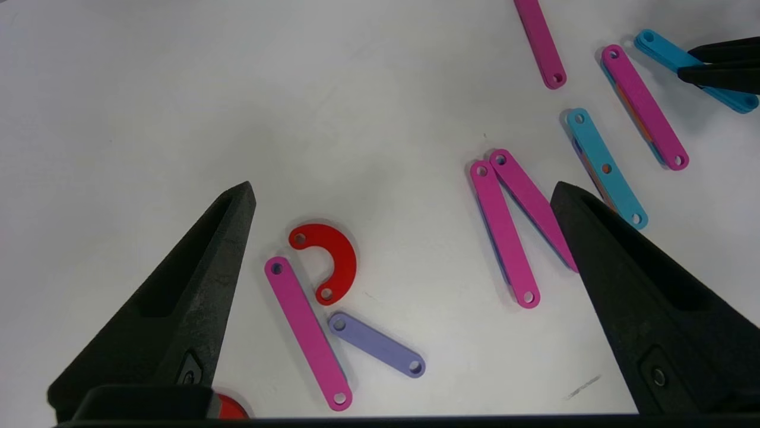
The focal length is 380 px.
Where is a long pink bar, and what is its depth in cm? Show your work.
Position in the image: (510, 253)
Endpoints: (477, 161), (530, 307)
Apparent span = √((530 - 477)² + (307 - 161)²) = 155 px
True span ≈ 13.0 cm
Depth = focal length · true span / apparent span = 380 · 13.0 / 155 = 31.9 cm
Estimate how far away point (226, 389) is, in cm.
30.4
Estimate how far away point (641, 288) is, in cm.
8.2
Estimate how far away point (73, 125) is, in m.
0.32
